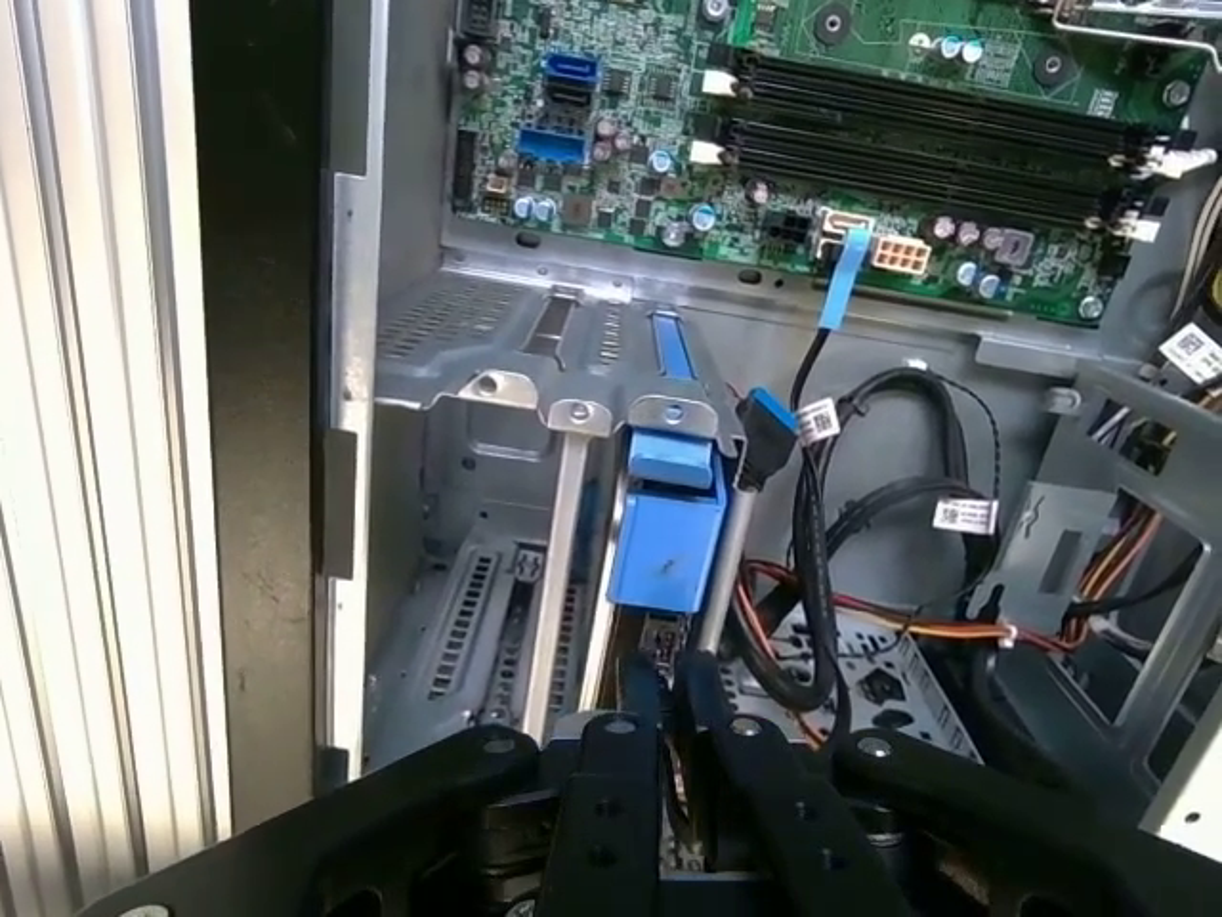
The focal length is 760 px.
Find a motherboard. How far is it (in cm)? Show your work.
Position in the image: (736, 132)
Opposite edges: (459, 87), (1156, 174)
Size in pixels = √((1156 − 459)² + (174 − 87)²) = 702 px
Real size ≈ 23.9 cm
Depth = focal length × real size ÷ size in pixels = 760 × 23.9 ÷ 702 = 25.9 cm
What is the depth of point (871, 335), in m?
0.302
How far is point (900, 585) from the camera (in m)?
0.343
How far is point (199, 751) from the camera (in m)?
0.393
